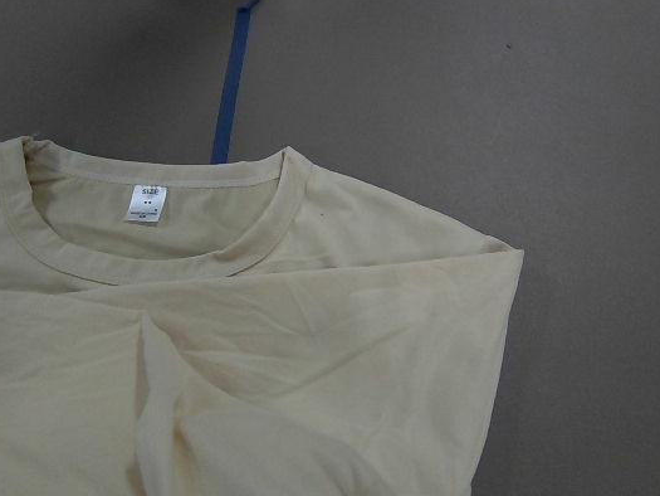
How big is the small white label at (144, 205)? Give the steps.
Real size ≈ 2.3 cm
Edge pixels: (141, 220), (150, 185)
Size in the image = sqrt((150 - 141)^2 + (220 - 185)^2) = 36 px
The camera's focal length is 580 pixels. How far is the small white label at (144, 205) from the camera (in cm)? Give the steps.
Depth = focal length * real size / size in the image = 580 * 2.3 / 36 = 37.1 cm
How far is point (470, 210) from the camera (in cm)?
35.2
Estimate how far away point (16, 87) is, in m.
0.388
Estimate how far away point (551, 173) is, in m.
0.362
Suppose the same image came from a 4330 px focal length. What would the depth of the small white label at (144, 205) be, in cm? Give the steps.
Depth = focal length * real size / size in the image = 4330 * 2.3 / 36 = 276.6 cm
